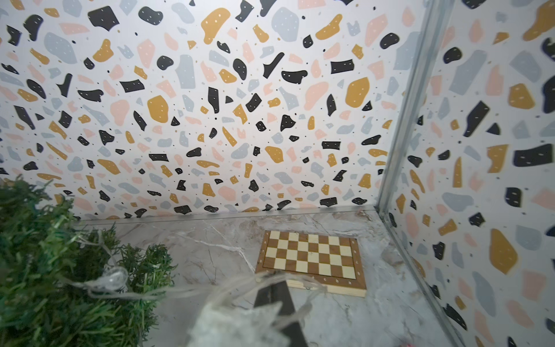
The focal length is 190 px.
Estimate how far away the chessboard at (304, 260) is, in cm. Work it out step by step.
True span ≈ 23.7 cm
Endpoints: (259, 254), (362, 268)
Apparent span = √((362 - 259)² + (268 - 254)²) = 104 px
Depth = focal length · true span / apparent span = 190 · 23.7 / 104 = 43.3 cm
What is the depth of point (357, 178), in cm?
59.9
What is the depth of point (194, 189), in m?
0.633
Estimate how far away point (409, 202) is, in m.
0.520
